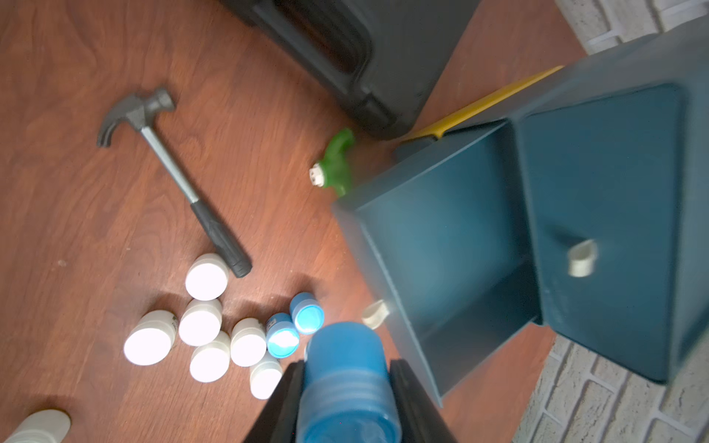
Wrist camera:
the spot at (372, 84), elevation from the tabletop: 7 cm
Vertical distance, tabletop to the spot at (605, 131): 20 cm
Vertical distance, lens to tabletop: 28 cm
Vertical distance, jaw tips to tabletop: 20 cm
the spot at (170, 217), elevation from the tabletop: 0 cm
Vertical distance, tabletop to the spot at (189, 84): 0 cm
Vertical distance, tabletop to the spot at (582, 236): 19 cm
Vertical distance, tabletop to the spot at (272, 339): 3 cm
